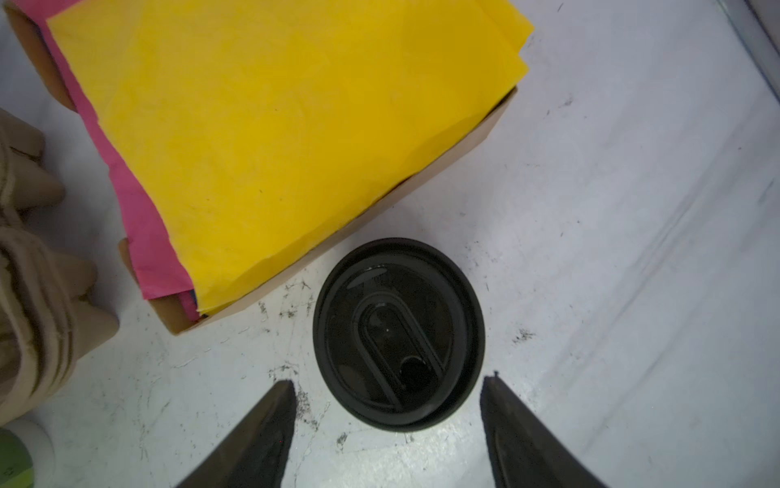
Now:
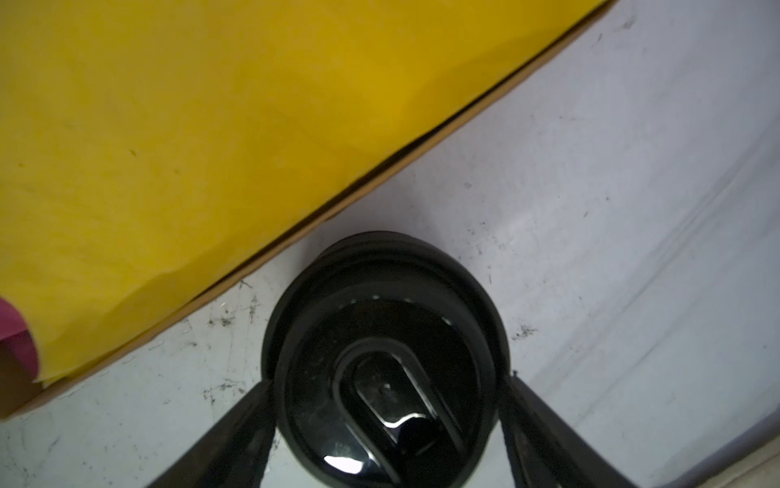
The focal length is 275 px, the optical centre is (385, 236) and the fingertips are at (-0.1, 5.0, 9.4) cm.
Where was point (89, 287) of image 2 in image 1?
[227, 265]
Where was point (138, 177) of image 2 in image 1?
[261, 204]
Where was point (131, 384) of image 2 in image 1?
[223, 360]
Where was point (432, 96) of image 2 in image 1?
[418, 152]
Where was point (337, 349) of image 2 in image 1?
[357, 300]
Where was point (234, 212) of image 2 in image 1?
[308, 221]
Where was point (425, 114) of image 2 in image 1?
[415, 162]
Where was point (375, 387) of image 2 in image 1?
[383, 334]
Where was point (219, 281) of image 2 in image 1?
[296, 261]
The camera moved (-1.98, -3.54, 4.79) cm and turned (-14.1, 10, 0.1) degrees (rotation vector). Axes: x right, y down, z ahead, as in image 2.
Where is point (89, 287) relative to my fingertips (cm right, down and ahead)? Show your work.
Same point in image 1: (227, 265)
Lens distortion: small
Without the rotation = (227, 265) rotated by (14.1, -10, -0.1) degrees = (154, 196)
Shift in y = 196 − 287 = -91 px
Pixels from centre = 196 − 236 = -40 px
Depth = (focal length × move down − pixels from centre × move ahead) / shift = (275 × (-3.54) − (-40) × 4.79) / (-91) = (-973.5 − (-191.6)) / (-91) = -781.9 / (-91) = 8.6 cm
Right of the camera = (x − centre x) × depth / focal length = (89 − 385) × 8.6 / 275 = -9.3 cm
Down from the camera = (y − centre y) × depth / focal length = (287 − 236) × 8.6 / 275 = 1.6 cm
Offset = (right, down, depth) − fingertips = (-9.3, 1.6, 8.6) − (-0.1, 5.0, 9.4) = (-9.2, -3.4, -0.8) cm
Between the fingers? no
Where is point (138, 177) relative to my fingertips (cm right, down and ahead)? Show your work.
Same point in image 1: (261, 204)
Lens distortion: small
Without the rotation = (261, 204) rotated by (14.1, -10, -0.1) degrees = (186, 124)
Shift in y = 124 − 177 = -53 px
Pixels from centre = 124 − 236 = -112 px
Depth = (focal length × move down − pixels from centre × move ahead) / shift = (275 × (-3.54) − (-112) × 4.79) / (-53) = (-973.5 − (-536.48)) / (-53) = -437.02 / (-53) = 8.2 cm
Right of the camera = (x − centre x) × depth / focal length = (138 − 385) × 8.2 / 275 = -7.4 cm
Down from the camera = (y − centre y) × depth / focal length = (177 − 236) × 8.2 / 275 = -1.8 cm
Offset = (right, down, depth) − fingertips = (-7.4, -1.8, 8.2) − (-0.1, 5.0, 9.4) = (-7.3, -6.8, -1.2) cm
Between the fingers? no
